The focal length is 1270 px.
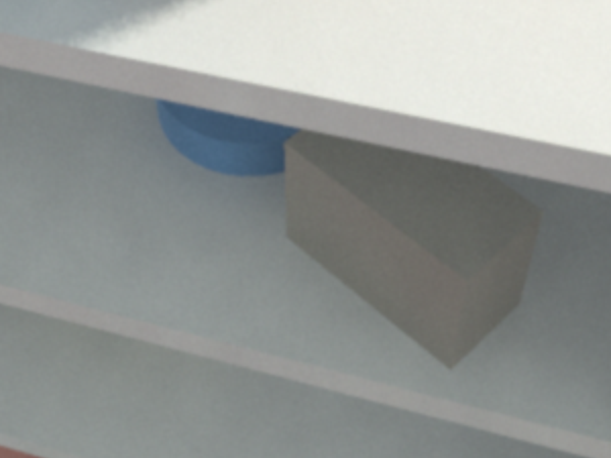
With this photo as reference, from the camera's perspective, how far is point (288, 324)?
415 millimetres

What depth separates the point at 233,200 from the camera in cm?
44.3

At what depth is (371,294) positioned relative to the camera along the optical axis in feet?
1.358

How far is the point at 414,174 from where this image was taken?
385 mm

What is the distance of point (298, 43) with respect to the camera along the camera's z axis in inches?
12.13

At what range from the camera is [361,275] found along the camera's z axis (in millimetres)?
411

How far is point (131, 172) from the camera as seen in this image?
450mm

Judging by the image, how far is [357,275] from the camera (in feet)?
1.355

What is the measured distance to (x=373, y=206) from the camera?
1.241ft
